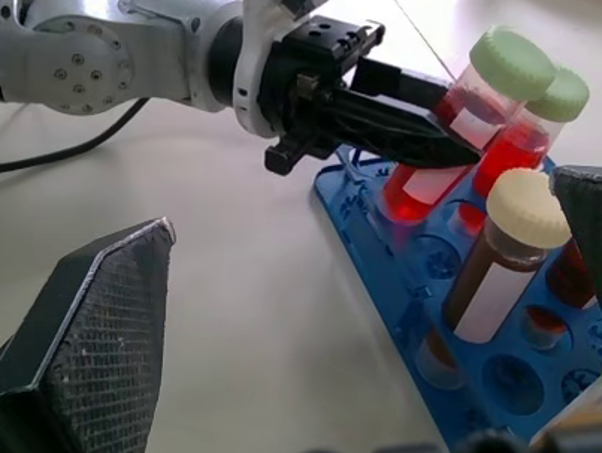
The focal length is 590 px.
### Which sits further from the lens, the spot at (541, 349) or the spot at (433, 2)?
the spot at (433, 2)

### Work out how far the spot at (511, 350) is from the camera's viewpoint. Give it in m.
about 0.267 meters

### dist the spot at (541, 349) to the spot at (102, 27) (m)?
about 0.248 meters

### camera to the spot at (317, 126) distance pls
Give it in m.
about 0.276 meters

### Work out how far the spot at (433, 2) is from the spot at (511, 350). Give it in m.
about 0.382 meters

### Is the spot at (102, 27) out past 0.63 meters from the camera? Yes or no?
no

